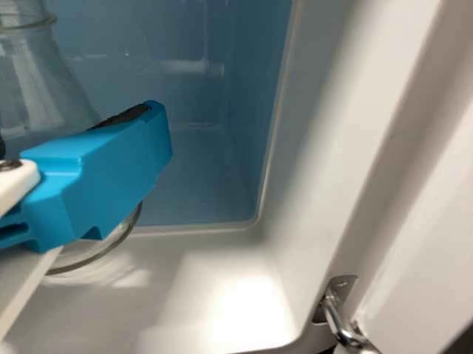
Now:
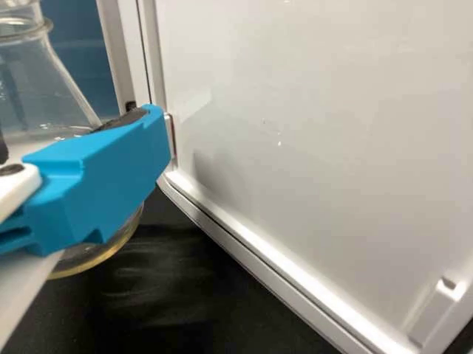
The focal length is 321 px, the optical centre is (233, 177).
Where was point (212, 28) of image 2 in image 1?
out of view
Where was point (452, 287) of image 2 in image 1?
out of view
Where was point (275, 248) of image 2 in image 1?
out of view
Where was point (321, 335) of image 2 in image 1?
out of view
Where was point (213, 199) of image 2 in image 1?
out of view
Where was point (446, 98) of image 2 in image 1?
out of view
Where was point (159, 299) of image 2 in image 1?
out of view
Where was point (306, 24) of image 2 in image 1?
out of view
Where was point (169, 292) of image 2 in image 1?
out of view
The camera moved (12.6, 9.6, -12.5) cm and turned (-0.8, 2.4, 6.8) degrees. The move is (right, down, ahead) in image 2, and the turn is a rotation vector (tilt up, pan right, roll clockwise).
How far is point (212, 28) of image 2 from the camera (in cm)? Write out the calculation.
Same point in image 1: out of view, so can't triangulate
Estimated depth ≈ 15.9 cm
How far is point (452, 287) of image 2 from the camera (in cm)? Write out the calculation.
Same point in image 1: out of view, so can't triangulate
Estimated depth ≈ 11.4 cm
